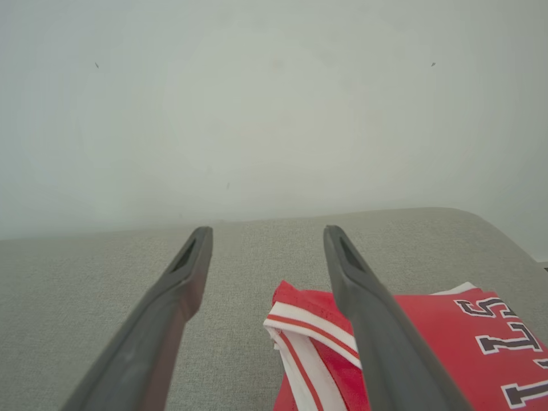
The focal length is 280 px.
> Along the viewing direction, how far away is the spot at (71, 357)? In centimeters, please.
26.0 centimeters
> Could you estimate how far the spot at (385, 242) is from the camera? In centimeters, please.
38.6 centimeters
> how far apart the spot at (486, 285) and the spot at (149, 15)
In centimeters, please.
59.0 centimeters
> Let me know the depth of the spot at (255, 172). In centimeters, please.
56.5 centimeters
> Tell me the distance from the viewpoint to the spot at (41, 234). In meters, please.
0.643 meters
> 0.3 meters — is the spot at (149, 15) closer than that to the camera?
No
